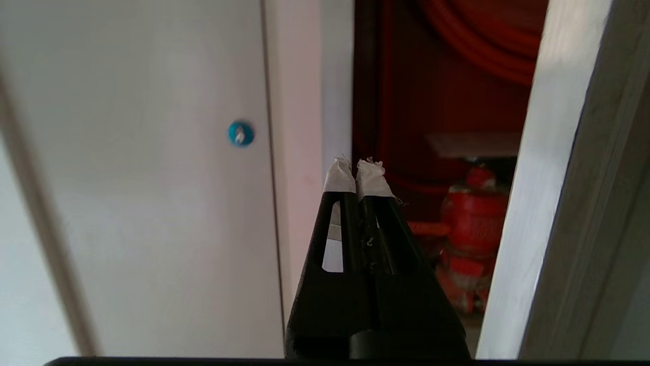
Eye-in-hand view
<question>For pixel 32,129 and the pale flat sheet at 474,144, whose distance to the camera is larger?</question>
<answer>Pixel 32,129.</answer>
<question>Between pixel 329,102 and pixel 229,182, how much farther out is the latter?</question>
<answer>0.281 metres.</answer>
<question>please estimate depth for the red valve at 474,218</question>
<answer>0.482 metres.</answer>
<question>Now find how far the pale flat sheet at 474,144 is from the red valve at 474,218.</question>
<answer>0.109 metres.</answer>
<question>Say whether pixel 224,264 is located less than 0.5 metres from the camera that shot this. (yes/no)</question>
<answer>No.</answer>
